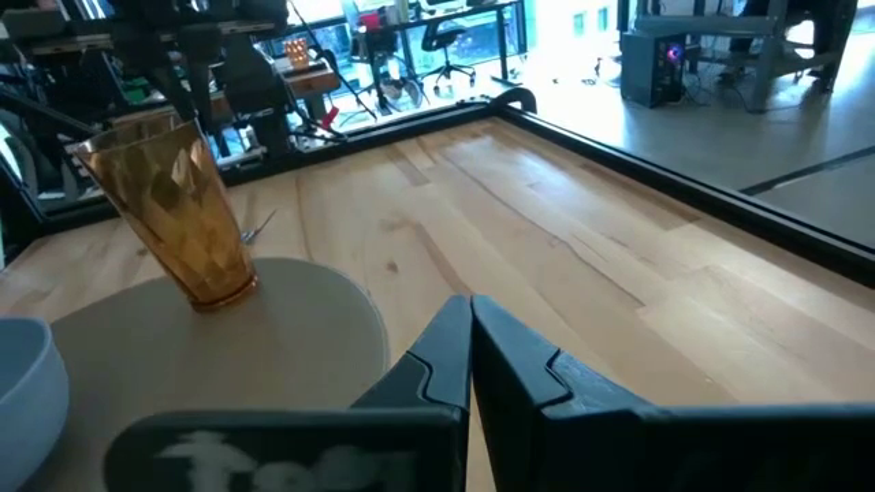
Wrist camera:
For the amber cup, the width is 7.4cm.
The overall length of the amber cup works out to 16.8cm.
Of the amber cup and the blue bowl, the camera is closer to the blue bowl.
